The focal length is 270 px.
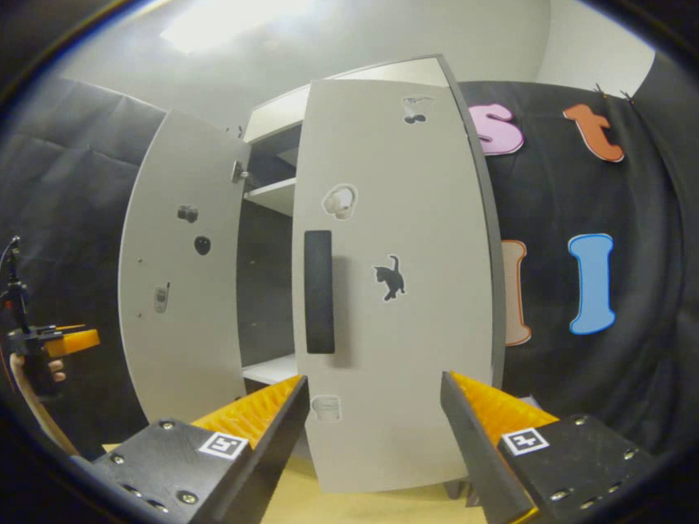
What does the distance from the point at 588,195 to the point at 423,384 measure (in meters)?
0.740

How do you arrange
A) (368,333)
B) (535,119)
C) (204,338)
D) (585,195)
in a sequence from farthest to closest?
(535,119), (585,195), (204,338), (368,333)

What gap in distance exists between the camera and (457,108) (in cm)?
33.9

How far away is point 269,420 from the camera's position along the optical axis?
89 mm

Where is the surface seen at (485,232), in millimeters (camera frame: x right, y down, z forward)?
(175, -45, 305)

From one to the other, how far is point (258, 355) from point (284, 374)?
9.9 centimetres

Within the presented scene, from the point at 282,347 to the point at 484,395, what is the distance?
635 mm

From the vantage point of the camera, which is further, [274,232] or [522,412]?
[274,232]

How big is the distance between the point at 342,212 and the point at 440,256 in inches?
5.34

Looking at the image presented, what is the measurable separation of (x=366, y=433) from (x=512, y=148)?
861mm

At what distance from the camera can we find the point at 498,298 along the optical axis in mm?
291

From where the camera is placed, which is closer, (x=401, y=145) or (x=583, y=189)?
(x=401, y=145)

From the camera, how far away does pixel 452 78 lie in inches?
14.68

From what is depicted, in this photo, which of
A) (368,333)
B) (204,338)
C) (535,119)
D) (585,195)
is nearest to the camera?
(368,333)

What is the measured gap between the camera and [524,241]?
1.933ft

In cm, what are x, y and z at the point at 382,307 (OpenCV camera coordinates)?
(3.9, 6.1, 30.5)

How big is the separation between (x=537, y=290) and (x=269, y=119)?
2.824 ft

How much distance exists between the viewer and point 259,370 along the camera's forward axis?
529 millimetres

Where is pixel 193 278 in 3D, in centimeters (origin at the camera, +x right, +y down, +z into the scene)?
(-29.3, 3.1, 43.0)

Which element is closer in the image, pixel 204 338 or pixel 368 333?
pixel 368 333

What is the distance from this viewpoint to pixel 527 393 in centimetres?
54.0

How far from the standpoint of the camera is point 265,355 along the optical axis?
59.3 centimetres

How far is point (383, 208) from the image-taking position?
31.9 cm
